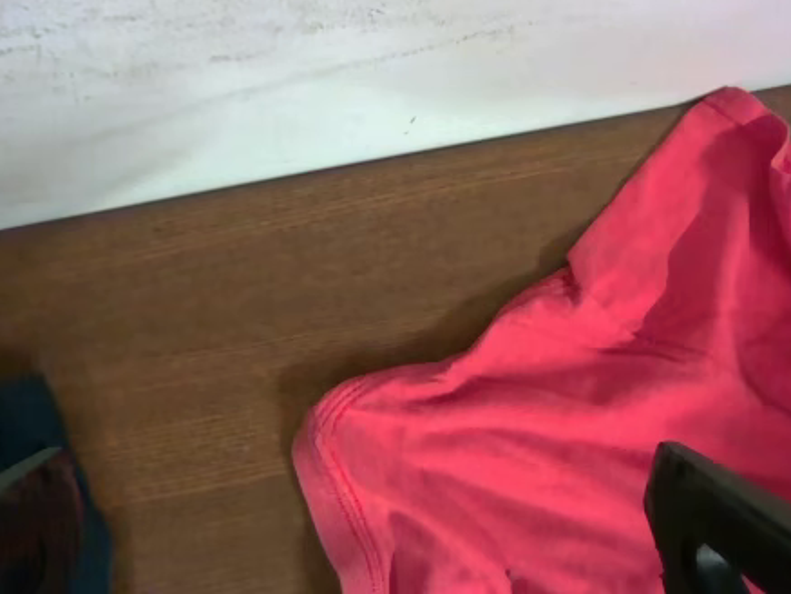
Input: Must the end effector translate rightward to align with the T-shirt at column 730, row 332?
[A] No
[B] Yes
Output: B
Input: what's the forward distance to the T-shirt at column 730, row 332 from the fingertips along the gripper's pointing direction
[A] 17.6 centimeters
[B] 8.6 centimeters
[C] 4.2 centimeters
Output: A
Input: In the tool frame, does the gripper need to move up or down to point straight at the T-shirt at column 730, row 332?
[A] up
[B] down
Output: B
